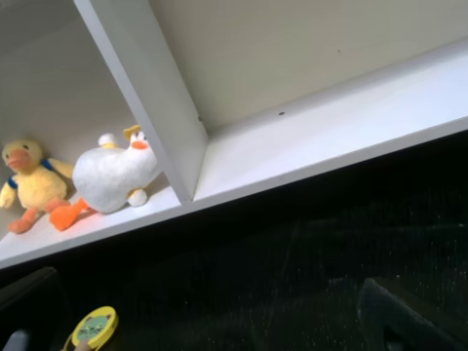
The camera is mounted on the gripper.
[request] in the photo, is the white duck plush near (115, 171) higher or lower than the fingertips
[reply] higher
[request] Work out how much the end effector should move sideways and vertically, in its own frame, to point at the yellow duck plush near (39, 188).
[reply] left 25.8 cm; down 15.5 cm
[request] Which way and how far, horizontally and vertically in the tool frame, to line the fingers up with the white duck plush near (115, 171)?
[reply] left 11.4 cm; down 8.6 cm
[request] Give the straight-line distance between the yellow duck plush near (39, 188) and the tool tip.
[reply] 43.7 cm
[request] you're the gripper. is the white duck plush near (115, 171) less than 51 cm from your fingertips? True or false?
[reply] true
